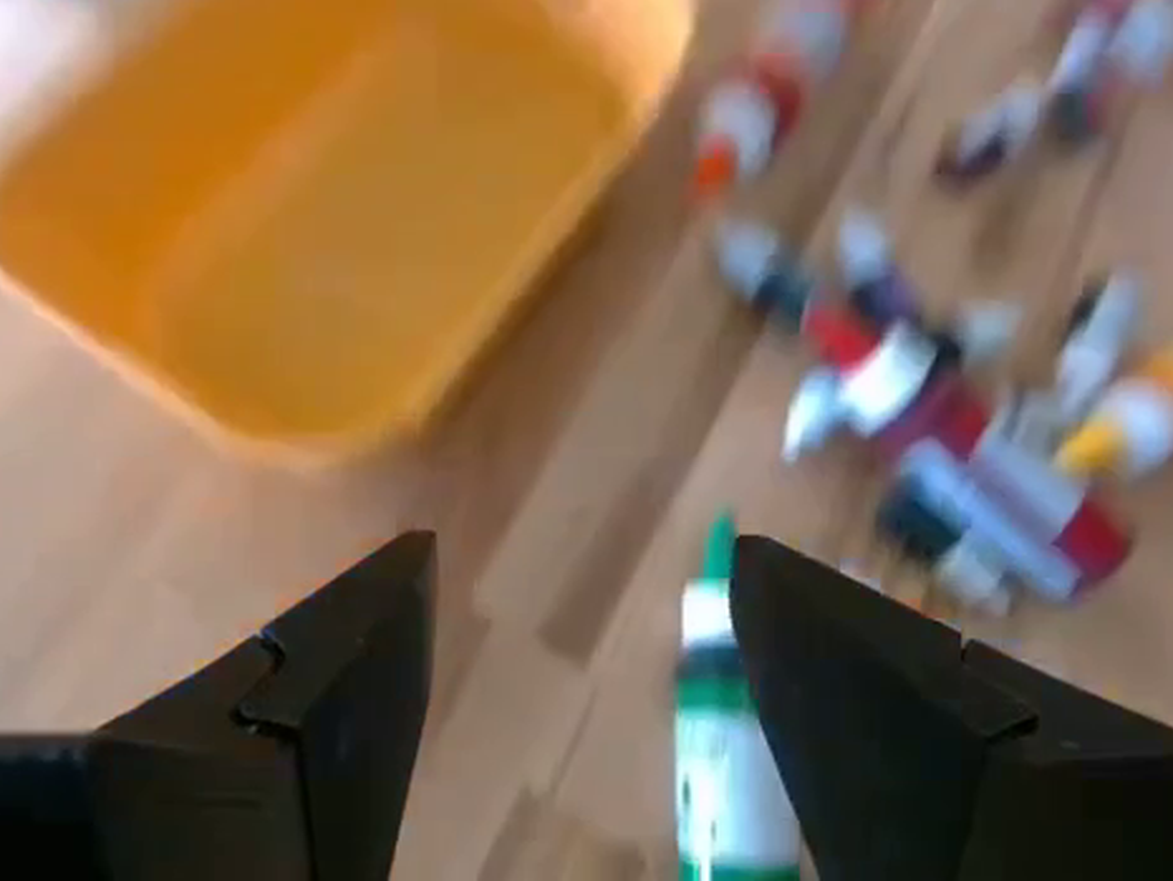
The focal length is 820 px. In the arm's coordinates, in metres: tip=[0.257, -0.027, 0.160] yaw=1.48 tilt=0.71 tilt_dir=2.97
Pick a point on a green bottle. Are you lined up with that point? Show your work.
Green bottle: pixel (720, 733)
Spot straight below the gripper: (521, 669)
Offset right in the picture: about 0.057 m
Offset up in the picture: about -0.020 m
Picture right, in the arm's axes = (cos(yaw), sin(yaw)) = (cos(1.48), sin(1.48)) = (0.091, 0.996)
Picture up, in the arm's axes = (-sin(yaw), cos(yaw)) = (-0.996, 0.091)
Move = offset right * picture right + offset up * picture up = 0.057 * (0.091, 0.996) + (-0.020) * (-0.996, 0.091) = (0.025, 0.055) m
New position = tip + move = (0.257, -0.027) + (0.025, 0.055) = (0.282, 0.028) m
Length of the move = sqrt(0.025^2 + 0.055^2) = 0.060 m
Lined up (within 0.02 m)? 0.060 >= 0.02, so no
